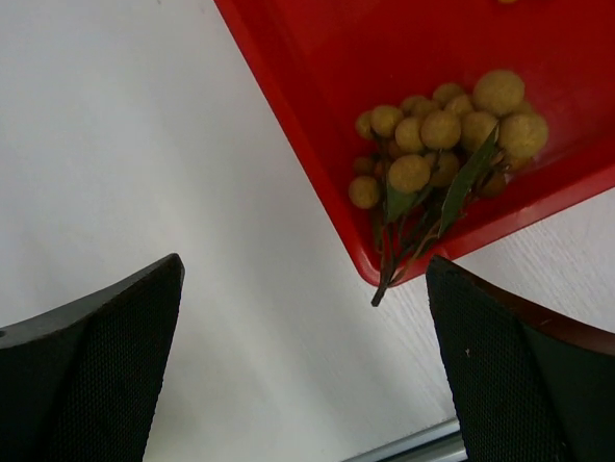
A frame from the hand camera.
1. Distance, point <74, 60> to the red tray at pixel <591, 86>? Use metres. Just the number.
0.49
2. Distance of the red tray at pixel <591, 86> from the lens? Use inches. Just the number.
12
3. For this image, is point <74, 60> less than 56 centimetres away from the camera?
yes
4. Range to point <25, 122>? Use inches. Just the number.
18
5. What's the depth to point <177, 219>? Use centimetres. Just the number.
42
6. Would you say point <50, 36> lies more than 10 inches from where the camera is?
yes
